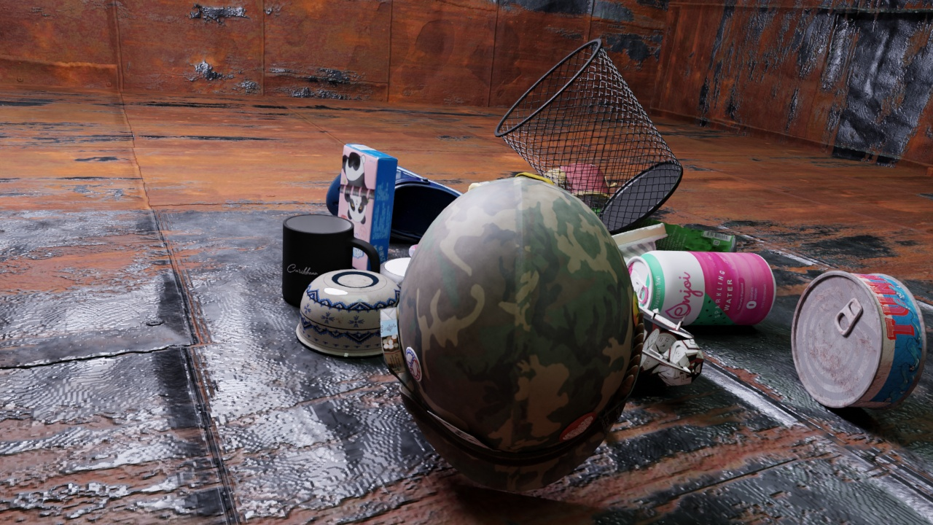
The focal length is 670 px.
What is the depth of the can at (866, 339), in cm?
63.9
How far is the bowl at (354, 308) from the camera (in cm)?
68.5
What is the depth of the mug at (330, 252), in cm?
75.8
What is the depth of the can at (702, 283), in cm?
80.0
